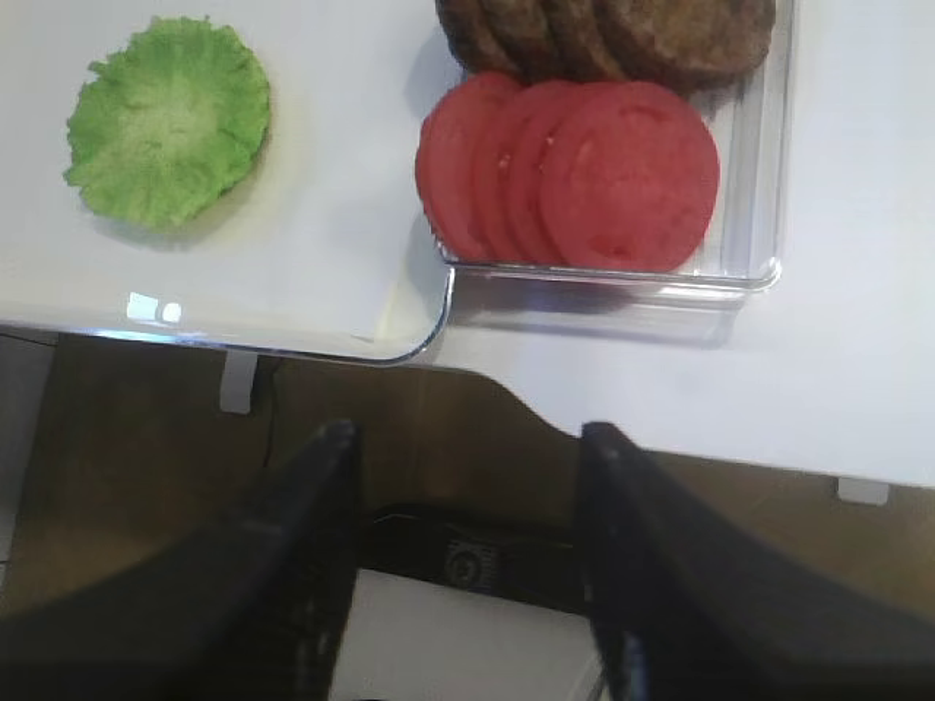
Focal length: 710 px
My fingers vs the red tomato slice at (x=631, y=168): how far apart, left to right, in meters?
About 0.067 meters right.
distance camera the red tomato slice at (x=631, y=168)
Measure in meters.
The depth is 0.290 meters.
